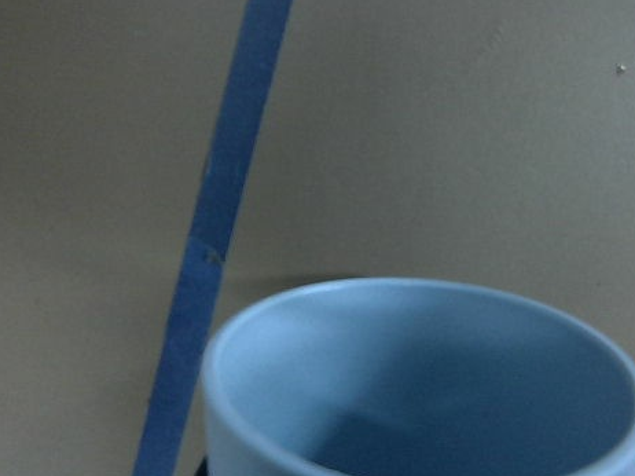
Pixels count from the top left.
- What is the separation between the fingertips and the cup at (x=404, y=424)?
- 1.2 centimeters
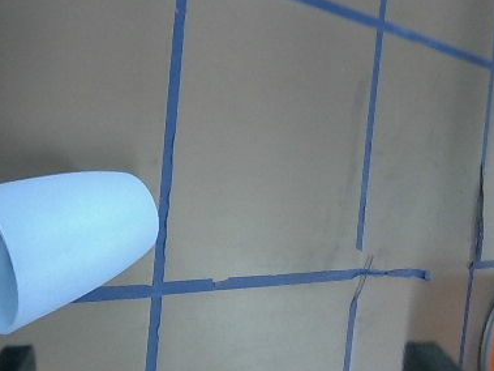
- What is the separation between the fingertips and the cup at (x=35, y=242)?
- 15.8 centimeters
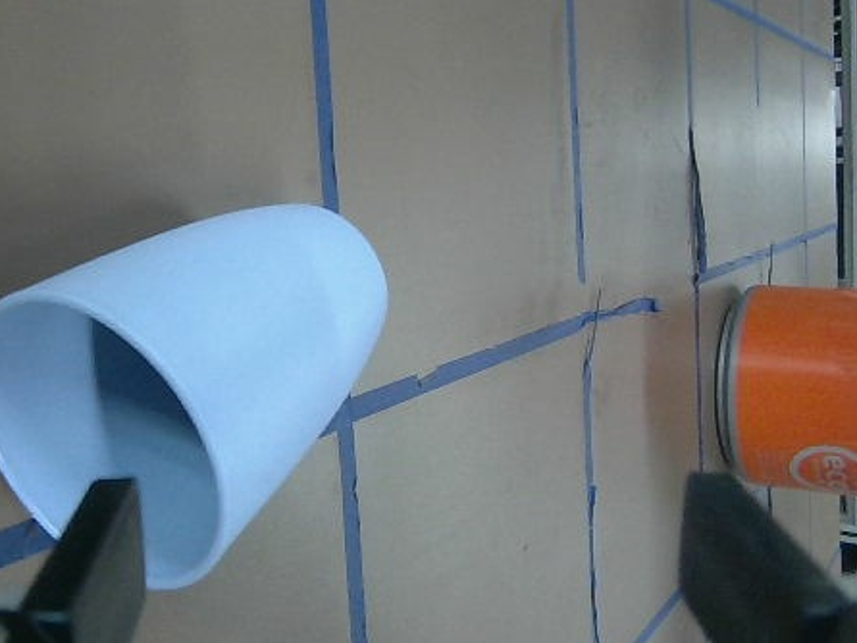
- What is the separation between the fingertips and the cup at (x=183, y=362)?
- 5.9 centimeters
